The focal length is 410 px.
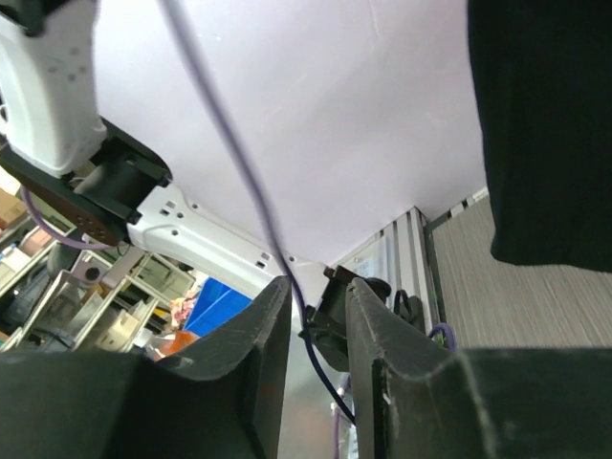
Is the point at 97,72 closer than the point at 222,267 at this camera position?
No

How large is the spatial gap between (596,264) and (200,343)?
25.7cm

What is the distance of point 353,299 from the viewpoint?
0.120 metres

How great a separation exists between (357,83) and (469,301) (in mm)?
342

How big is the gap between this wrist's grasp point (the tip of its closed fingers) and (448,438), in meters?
0.113

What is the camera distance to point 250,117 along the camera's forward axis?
64.6cm

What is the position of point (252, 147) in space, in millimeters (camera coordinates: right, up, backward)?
(-85, 132, -676)

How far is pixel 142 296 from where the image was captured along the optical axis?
4404 mm

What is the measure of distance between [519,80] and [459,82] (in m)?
0.419

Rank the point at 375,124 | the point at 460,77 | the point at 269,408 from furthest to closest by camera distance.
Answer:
the point at 375,124 → the point at 460,77 → the point at 269,408

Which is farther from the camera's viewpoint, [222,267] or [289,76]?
[289,76]

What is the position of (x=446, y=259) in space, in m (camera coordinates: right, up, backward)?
(0.190, -0.041, -0.550)

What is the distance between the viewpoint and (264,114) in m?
0.641

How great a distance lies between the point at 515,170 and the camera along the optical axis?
0.226 meters

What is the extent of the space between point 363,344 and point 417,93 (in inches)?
22.67

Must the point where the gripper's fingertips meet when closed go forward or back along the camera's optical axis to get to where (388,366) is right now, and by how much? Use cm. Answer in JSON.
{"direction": "back", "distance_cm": 8.5}

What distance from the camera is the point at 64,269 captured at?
596mm

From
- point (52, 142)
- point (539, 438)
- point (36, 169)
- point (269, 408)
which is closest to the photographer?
point (539, 438)

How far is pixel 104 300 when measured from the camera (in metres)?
4.048

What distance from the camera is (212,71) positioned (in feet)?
2.003

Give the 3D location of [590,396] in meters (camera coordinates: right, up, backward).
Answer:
(0.022, -0.013, -0.031)

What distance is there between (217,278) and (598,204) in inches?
12.60

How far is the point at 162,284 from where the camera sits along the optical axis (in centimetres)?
448.3

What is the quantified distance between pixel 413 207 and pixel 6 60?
0.580m

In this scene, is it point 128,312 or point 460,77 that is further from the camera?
point 128,312

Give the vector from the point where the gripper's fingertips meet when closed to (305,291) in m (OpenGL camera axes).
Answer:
(-0.004, -0.040, -0.253)

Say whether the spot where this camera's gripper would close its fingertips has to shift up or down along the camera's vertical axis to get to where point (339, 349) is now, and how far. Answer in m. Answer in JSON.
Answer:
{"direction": "down", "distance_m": 0.095}
